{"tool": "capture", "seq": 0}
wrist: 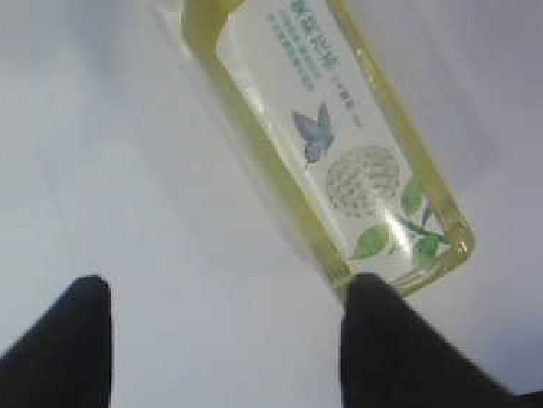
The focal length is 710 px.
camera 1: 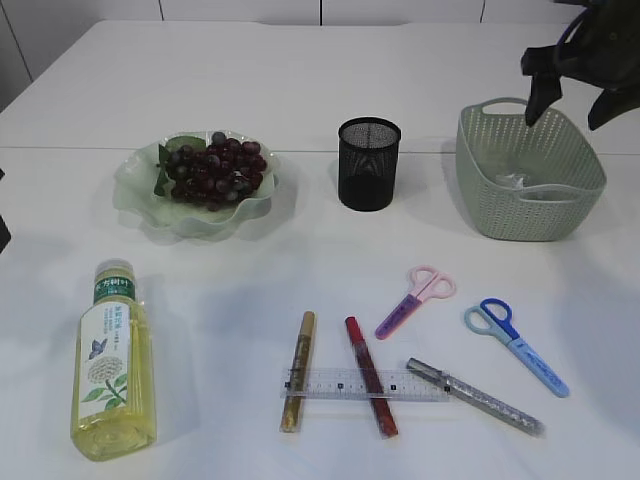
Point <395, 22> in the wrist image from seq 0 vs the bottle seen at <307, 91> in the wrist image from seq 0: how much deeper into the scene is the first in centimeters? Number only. 6.0
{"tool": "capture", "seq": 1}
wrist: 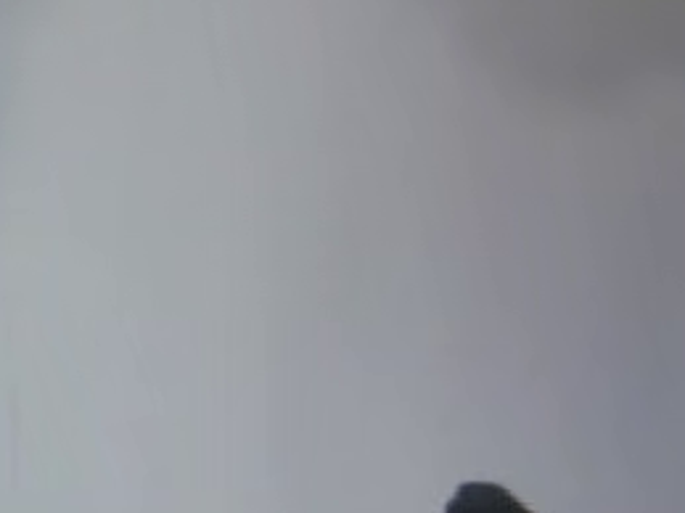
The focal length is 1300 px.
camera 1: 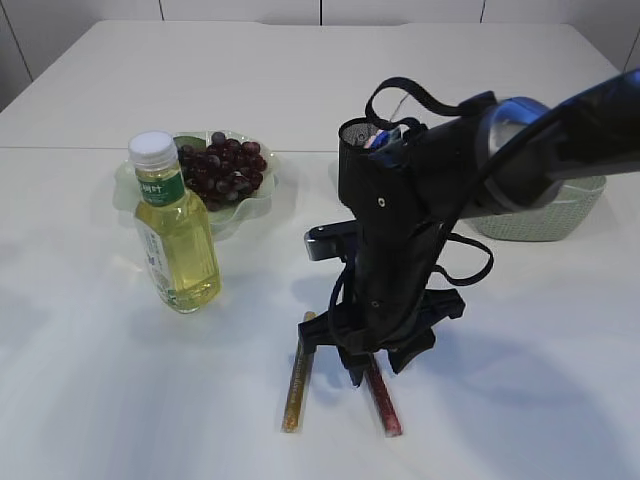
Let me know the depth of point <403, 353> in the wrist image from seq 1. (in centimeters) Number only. 29.5
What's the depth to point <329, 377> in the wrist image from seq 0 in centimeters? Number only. 34.8
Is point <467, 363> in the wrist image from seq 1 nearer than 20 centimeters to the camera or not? no
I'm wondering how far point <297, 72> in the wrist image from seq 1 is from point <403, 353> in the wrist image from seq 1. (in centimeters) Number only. 6.7
